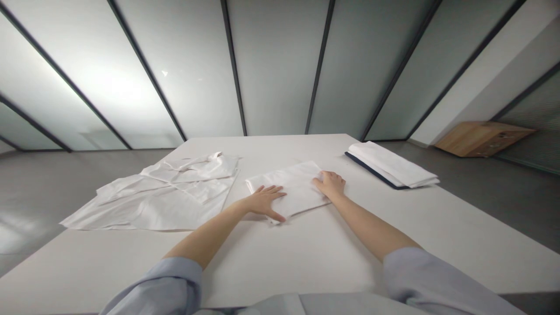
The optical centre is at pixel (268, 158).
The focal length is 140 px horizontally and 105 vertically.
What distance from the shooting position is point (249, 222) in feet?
1.275

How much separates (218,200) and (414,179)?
0.720m

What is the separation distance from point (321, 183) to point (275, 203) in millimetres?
185

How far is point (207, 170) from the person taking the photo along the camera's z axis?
1.913 feet

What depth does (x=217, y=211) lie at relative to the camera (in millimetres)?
431

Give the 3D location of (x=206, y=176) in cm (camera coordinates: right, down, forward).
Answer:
(-25.7, 10.2, 56.6)

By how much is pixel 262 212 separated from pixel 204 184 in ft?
0.971

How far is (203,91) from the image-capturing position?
1811 millimetres

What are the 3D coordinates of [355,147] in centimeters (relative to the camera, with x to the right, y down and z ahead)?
(42.0, -7.0, 65.0)

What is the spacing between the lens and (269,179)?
0.531 metres

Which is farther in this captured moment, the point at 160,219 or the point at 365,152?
the point at 365,152

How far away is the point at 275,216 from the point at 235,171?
32.4 cm

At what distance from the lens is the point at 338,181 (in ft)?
1.583

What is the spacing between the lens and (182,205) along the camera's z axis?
0.443 meters

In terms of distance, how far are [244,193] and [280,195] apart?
0.131 metres

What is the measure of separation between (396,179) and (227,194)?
0.641 meters

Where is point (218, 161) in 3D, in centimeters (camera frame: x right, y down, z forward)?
(-22.6, 1.7, 62.6)

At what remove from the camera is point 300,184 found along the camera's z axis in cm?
50.6

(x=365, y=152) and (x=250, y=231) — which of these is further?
(x=365, y=152)

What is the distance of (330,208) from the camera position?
1.389 feet
